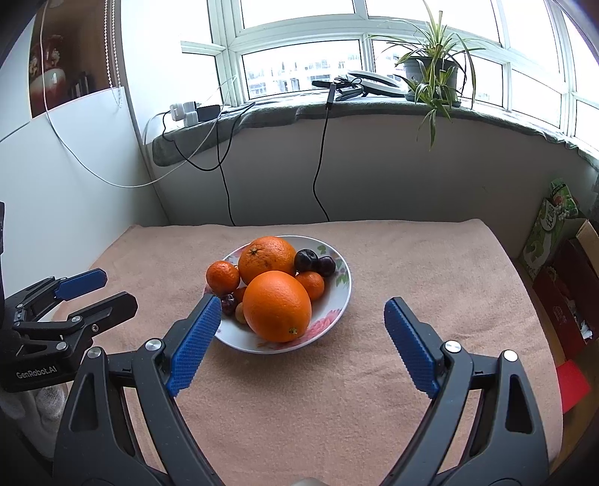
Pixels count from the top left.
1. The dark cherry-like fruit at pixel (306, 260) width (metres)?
0.029
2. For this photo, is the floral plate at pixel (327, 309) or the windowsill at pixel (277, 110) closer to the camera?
floral plate
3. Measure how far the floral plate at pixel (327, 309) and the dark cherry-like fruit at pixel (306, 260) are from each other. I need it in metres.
0.060
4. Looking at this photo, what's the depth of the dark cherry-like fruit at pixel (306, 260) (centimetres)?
25.9
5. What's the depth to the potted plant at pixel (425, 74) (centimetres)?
29.4
